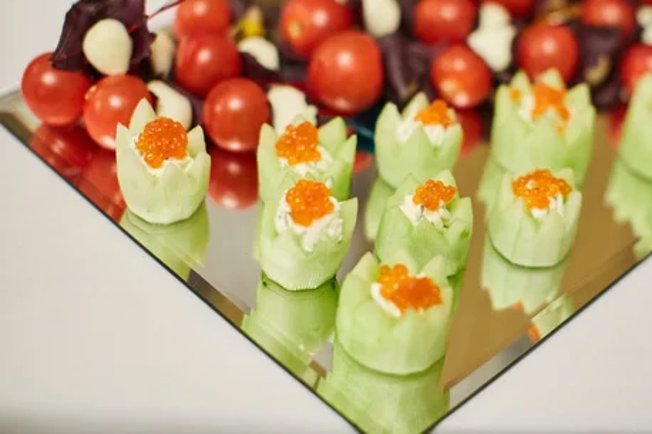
* **physical length of the orange caviar topping near x=407, y=289:** 24 millimeters.
* **closest between the red cherry tomato near x=346, y=73 and the orange caviar topping near x=407, y=289:** The orange caviar topping.
* **the cucumber cup near x=392, y=322 depth value:** 543 millimeters.
* **distance from camera to the green cucumber flower cup near x=163, y=181:** 588 millimeters.
* **required jaw opening for the red cherry tomato near x=346, y=73:** 32 millimeters.
* **est. distance the red cherry tomato near x=346, y=73 to the cucumber cup near x=392, y=322:** 149 millimeters.
